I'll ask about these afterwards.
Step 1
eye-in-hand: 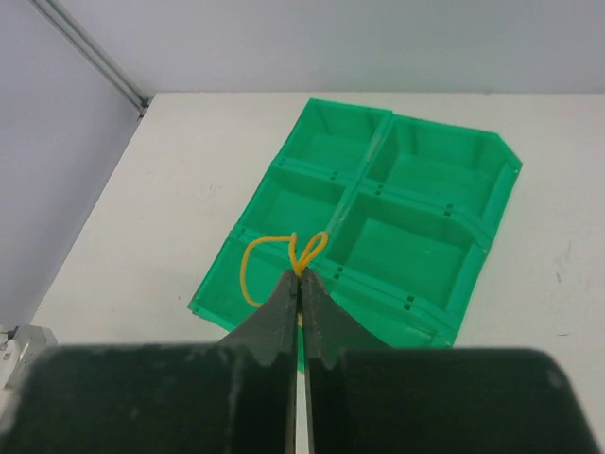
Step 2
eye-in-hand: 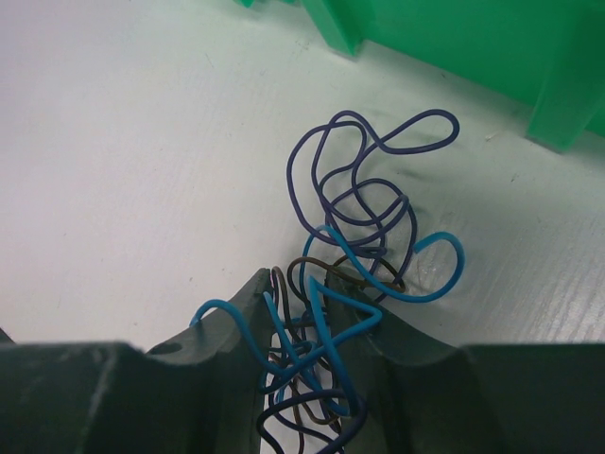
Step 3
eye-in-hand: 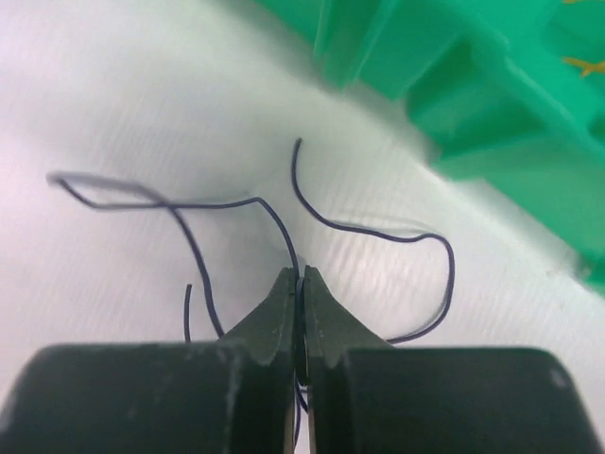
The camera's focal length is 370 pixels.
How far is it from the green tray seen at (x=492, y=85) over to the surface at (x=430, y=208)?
72 millimeters
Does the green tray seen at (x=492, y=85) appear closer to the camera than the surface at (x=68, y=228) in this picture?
yes
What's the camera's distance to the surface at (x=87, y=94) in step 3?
145 millimeters
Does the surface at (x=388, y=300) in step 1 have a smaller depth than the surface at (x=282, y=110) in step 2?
no
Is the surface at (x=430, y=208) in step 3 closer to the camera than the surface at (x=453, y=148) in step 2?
no
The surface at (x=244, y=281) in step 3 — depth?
155 millimeters
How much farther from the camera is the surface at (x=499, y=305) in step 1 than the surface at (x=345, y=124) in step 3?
289 millimeters
